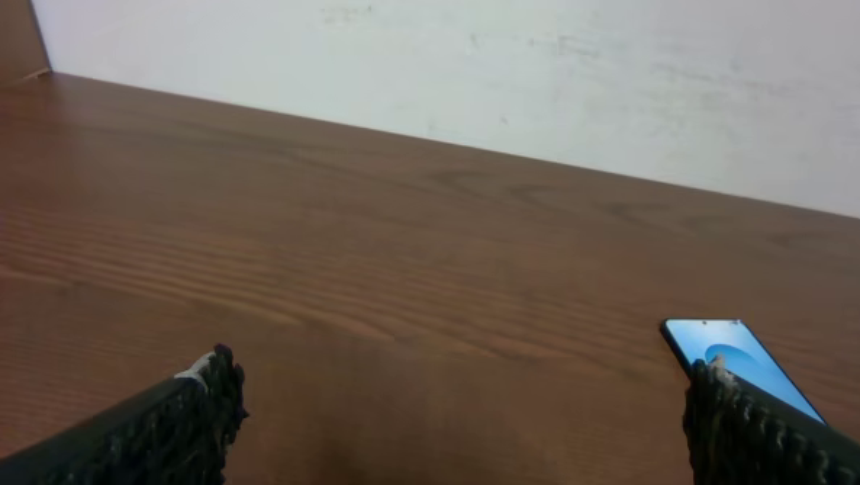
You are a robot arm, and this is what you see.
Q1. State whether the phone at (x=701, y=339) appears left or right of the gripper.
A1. Right.

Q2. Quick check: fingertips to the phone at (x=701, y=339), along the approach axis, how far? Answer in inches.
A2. About 8.3 inches.

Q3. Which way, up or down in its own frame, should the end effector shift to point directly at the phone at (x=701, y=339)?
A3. Down.

